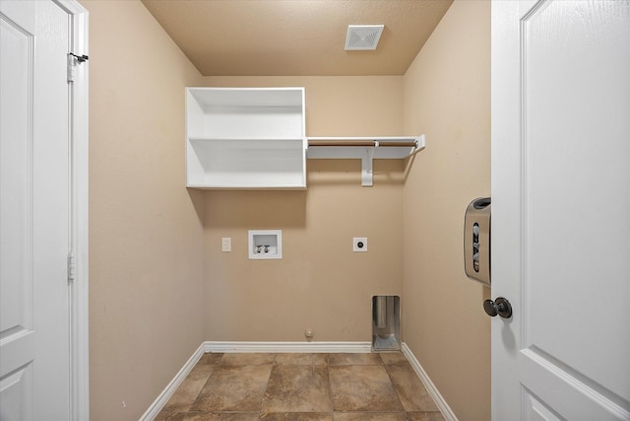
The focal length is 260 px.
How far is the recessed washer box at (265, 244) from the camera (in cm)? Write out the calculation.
Endpoints: (248, 244), (282, 244)
Actual span ≈ 31.6 cm
Span in the image = 282 - 248 = 34 px
Distance = focal length * actual span / span in the image = 260 * 31.6 / 34 = 241.6 cm
